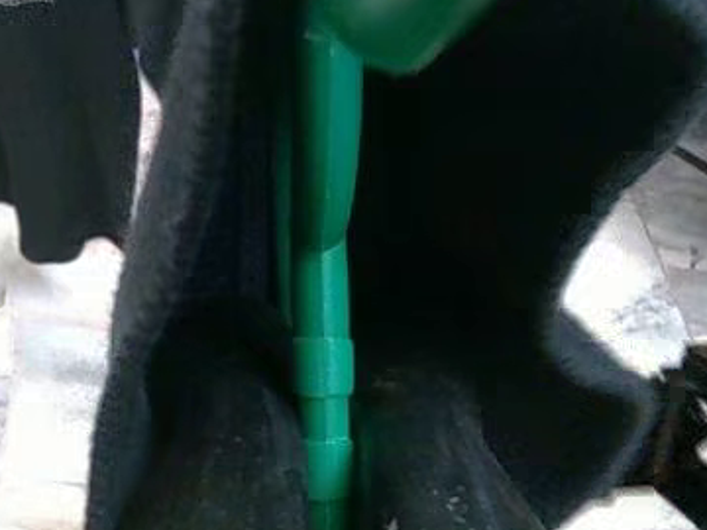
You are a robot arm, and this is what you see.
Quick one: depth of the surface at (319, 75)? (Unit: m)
It's roughly 0.071 m from the lens.

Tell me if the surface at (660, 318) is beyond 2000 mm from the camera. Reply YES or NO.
NO.

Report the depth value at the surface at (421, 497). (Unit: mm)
Somewhere near 62 mm.

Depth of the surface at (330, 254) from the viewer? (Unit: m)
Around 0.075 m.

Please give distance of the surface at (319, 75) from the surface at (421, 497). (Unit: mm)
37 mm

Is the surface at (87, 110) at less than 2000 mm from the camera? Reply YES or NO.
YES.

